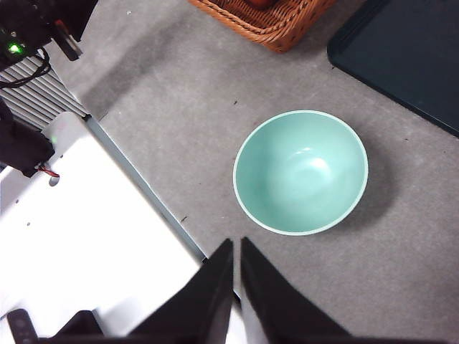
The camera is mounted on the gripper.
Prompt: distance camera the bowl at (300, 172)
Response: Close to 34.3 centimetres.

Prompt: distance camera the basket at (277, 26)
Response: Close to 34.5 centimetres.

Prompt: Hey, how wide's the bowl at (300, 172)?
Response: Just about 12.6 centimetres.

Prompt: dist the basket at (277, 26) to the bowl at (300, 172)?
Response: Straight line: 15.7 centimetres.

